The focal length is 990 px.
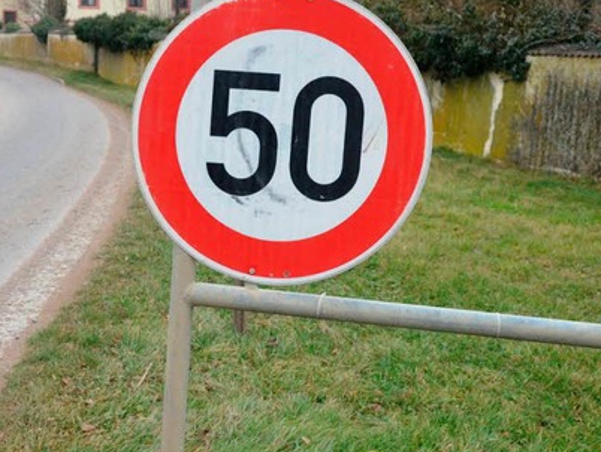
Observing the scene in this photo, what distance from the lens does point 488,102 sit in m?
16.6

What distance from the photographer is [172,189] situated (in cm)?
225

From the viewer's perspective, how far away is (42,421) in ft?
14.4

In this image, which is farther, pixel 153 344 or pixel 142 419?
pixel 153 344

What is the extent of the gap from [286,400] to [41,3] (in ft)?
201

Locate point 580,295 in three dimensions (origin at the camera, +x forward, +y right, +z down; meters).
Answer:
(7.47, 2.06, 0.51)

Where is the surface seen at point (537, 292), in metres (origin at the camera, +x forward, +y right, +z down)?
(7.37, 1.72, 0.48)

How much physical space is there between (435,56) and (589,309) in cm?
1106

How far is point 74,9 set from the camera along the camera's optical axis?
223 feet

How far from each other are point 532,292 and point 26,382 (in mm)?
3898

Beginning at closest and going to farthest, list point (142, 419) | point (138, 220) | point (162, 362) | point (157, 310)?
point (142, 419) → point (162, 362) → point (157, 310) → point (138, 220)

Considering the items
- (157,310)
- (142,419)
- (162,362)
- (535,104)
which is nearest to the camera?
(142,419)

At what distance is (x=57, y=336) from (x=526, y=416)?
2.69 m

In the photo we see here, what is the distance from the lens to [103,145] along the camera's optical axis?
17593 mm

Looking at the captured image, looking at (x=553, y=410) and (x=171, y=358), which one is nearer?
(x=171, y=358)

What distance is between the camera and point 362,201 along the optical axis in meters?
2.23

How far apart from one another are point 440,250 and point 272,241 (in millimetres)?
6562

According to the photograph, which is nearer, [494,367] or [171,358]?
[171,358]

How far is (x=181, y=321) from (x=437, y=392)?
2930 mm

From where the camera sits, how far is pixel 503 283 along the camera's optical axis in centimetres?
752

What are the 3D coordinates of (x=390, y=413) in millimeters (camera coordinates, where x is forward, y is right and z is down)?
(4694, 419, 872)

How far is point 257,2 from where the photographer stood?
2154mm

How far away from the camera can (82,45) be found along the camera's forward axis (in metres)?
45.2
